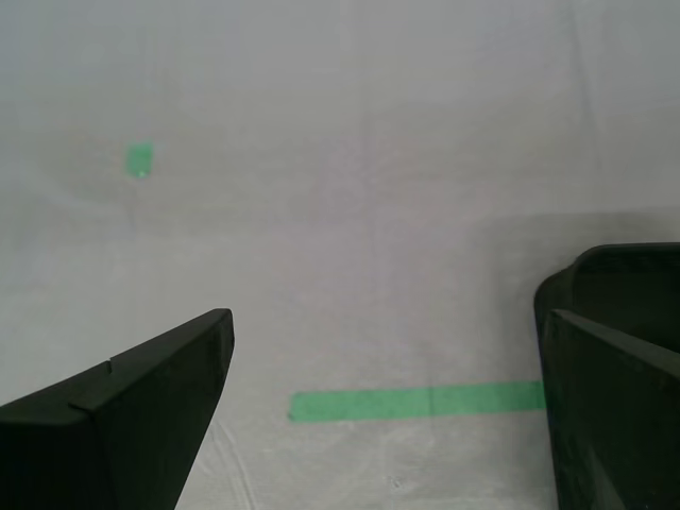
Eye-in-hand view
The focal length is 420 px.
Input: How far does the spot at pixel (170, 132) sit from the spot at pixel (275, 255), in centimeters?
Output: ~12.9 centimeters.
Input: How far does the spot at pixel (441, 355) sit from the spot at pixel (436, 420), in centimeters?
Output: ~4.3 centimeters.
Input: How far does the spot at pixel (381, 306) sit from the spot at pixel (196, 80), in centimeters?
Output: ~23.0 centimeters.
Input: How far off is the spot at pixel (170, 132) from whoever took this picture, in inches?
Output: ~12.6 inches.
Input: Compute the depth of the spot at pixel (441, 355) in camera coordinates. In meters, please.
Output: ~0.286 meters.
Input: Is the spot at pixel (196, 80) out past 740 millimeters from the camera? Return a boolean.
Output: False
